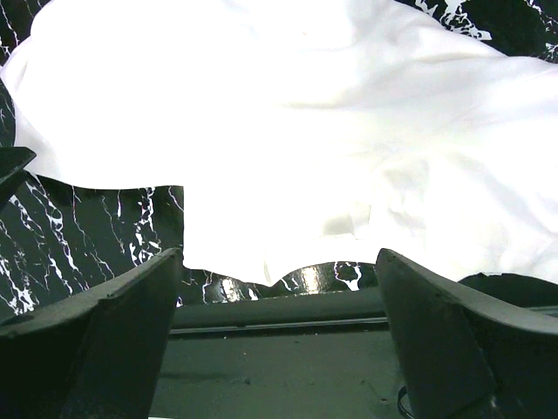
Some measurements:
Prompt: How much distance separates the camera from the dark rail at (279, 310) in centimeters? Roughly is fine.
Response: Roughly 35cm

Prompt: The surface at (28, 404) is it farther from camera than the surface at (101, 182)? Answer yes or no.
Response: No

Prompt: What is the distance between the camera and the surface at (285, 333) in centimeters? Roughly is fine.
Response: Roughly 35cm

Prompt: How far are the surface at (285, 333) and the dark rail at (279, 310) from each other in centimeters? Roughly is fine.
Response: Roughly 3cm

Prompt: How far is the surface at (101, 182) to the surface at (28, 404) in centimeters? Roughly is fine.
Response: Roughly 35cm

